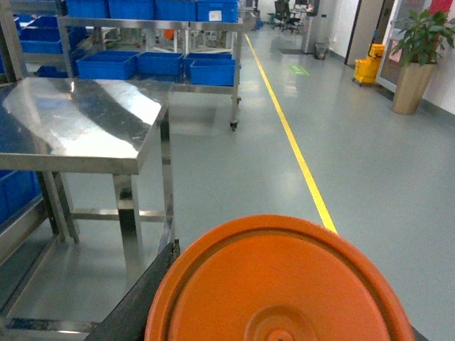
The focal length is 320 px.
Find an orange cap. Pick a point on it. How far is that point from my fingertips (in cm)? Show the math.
Where the fingertips would meet: at (236, 252), depth ≈ 10.1 cm
Orange cap: at (280, 300), depth ≈ 6.5 cm
Ahead = object depth - fingertip depth = 6.5 - 10.1 = -3.6 cm
Right of the fingertips ≈ 0.6 cm
Down from the fingertips ≈ 0.2 cm
Straight-line distance = sqrt(ahead^2 + right^2 + down^2) = sqrt((-3.6)^2 + 0.6^2 + 0.2^2) = 3.7 cm
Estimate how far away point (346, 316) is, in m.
0.063
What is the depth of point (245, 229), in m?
0.070
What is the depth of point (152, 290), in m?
0.071
